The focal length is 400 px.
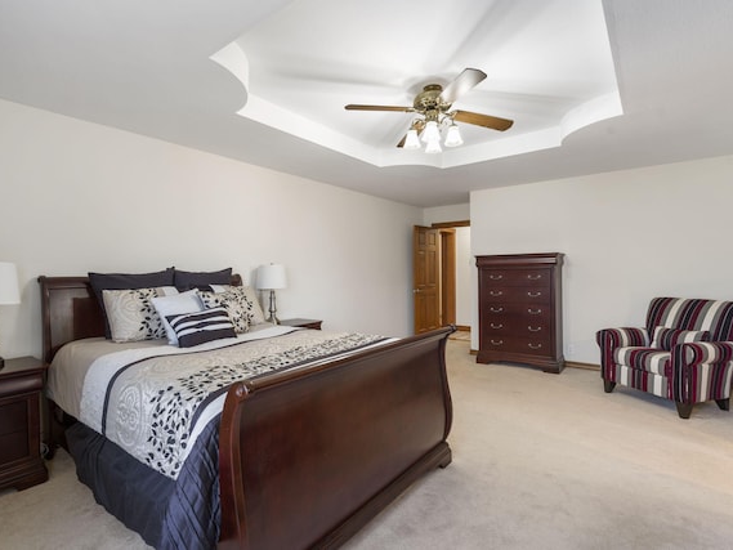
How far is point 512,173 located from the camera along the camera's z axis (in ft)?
14.9

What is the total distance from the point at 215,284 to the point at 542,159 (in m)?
3.34

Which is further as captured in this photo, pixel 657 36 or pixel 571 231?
pixel 571 231

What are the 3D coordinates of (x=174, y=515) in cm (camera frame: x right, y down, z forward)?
(-63, 79, 129)

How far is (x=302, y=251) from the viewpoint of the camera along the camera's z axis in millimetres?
4572

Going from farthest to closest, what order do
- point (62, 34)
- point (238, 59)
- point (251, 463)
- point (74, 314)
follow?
point (74, 314) → point (238, 59) → point (62, 34) → point (251, 463)

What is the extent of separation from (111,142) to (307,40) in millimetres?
1816

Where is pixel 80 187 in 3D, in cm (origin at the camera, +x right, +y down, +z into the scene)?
(-207, -63, 287)

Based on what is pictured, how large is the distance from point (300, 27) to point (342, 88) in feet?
2.33

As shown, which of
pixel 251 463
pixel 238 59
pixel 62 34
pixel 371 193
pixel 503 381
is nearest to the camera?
pixel 251 463

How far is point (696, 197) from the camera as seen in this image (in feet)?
13.5

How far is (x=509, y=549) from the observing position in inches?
68.2

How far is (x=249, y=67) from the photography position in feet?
8.22

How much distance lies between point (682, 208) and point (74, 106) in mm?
5499

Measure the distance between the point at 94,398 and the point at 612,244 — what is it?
5026 millimetres

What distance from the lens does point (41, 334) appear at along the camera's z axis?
2673 mm

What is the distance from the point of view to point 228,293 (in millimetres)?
3124

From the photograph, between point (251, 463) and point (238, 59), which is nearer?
point (251, 463)

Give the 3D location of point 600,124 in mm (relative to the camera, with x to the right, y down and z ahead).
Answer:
(1777, -1143, 3035)

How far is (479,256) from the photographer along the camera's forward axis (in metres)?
5.04

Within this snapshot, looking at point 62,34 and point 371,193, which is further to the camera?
point 371,193

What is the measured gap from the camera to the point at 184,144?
3.43m

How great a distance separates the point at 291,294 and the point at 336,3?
3029 mm
